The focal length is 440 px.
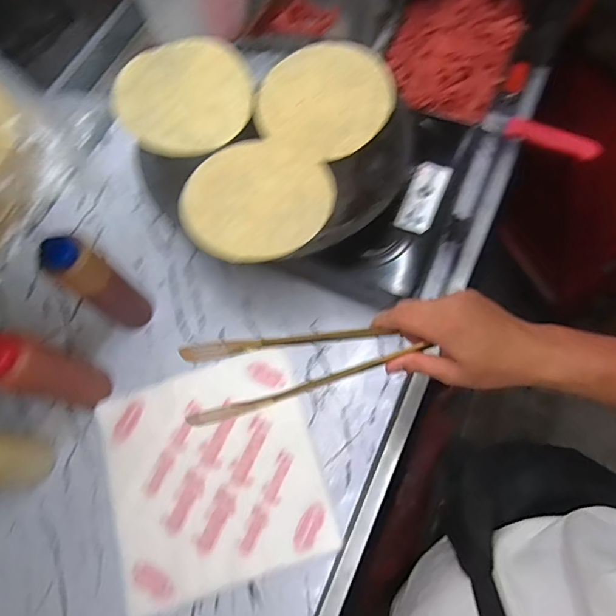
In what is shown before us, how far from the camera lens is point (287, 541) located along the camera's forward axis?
0.51 metres

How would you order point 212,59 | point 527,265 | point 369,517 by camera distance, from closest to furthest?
point 369,517
point 212,59
point 527,265

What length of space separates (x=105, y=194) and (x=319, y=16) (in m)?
0.46

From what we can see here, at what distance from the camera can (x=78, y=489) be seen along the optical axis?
1.819 ft

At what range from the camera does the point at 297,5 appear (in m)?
0.73

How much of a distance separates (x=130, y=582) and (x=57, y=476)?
0.16 meters

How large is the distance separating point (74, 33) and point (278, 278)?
694mm

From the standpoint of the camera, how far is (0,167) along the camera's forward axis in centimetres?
34.0

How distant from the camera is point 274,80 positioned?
571mm

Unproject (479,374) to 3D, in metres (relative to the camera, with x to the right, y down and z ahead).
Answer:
(0.145, 0.056, 0.374)

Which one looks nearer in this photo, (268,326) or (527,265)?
(268,326)

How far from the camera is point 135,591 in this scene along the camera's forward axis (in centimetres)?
50.5

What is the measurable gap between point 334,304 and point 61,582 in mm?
469

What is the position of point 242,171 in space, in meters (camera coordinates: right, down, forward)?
(-0.079, -0.165, 0.534)

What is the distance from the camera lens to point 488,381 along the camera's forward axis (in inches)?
14.70

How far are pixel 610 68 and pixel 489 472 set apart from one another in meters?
0.75

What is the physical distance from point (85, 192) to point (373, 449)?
1.882 ft

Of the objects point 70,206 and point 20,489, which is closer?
point 20,489

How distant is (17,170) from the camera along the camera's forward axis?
348mm

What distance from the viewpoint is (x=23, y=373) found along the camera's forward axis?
43.5cm

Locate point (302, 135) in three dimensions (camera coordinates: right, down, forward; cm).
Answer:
(-0.7, -21.8, 55.6)

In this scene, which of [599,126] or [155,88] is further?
[599,126]

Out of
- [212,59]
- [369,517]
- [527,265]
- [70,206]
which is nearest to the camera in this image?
[369,517]
